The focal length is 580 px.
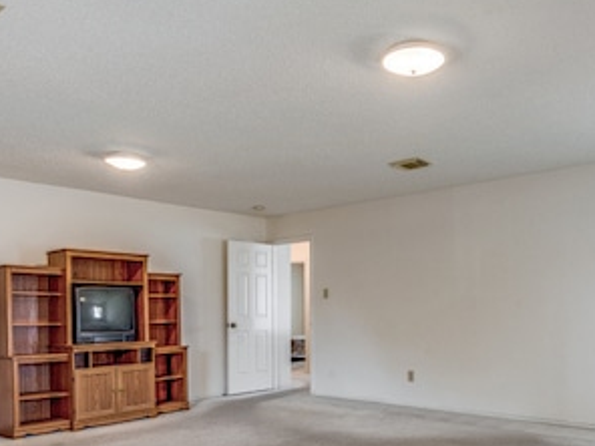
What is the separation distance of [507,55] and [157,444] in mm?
3796

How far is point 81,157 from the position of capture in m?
5.12

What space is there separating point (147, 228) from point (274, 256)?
1823 millimetres

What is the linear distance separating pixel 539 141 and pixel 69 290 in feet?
14.3

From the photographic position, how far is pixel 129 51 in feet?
10.2

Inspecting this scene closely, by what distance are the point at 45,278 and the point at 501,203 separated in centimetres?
460

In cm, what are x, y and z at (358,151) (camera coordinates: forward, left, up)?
(484, -53, 56)

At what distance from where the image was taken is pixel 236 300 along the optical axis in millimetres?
7463

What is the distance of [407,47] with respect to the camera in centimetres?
290

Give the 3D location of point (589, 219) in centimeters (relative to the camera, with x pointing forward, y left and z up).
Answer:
(507, -267, 2)

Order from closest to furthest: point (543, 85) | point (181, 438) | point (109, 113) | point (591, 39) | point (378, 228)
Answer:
point (591, 39), point (543, 85), point (109, 113), point (181, 438), point (378, 228)

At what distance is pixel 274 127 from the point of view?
14.0 ft

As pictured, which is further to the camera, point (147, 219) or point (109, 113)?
point (147, 219)

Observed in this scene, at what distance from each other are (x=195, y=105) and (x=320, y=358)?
4.25 meters

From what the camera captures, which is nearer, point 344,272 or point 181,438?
point 181,438

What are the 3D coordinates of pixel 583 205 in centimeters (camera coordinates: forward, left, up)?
(513, -263, 15)

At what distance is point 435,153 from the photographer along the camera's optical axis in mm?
4854

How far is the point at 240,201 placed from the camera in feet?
22.9

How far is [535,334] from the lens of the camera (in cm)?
527

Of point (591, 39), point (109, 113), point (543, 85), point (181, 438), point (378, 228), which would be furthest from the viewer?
point (378, 228)

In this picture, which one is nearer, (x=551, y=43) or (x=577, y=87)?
(x=551, y=43)

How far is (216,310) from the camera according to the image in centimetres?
741

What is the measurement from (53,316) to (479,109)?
4473 mm
